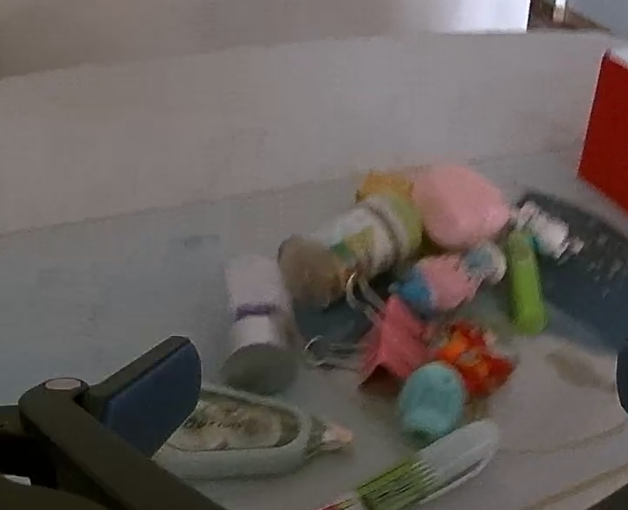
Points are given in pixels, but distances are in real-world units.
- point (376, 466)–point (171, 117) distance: 14 inches
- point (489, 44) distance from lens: 25 inches
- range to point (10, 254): 15 inches
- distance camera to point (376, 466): 11 inches
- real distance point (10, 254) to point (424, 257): 10 inches
